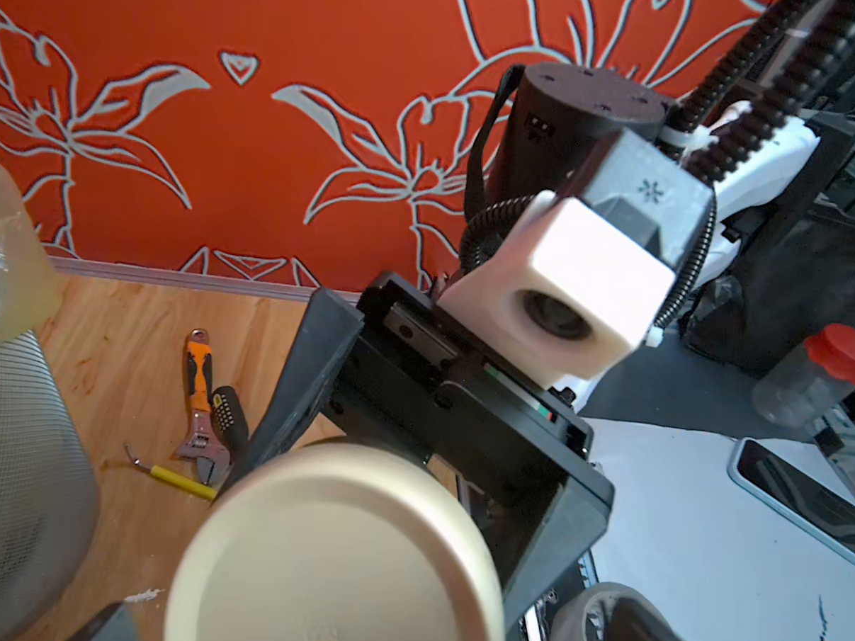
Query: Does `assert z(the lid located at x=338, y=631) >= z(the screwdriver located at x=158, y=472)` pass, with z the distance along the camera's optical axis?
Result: no
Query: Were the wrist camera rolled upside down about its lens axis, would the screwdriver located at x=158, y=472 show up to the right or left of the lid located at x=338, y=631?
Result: right
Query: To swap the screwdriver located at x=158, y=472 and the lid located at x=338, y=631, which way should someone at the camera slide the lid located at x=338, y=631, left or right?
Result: left
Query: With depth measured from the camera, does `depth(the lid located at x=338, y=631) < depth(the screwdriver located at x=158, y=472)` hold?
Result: yes
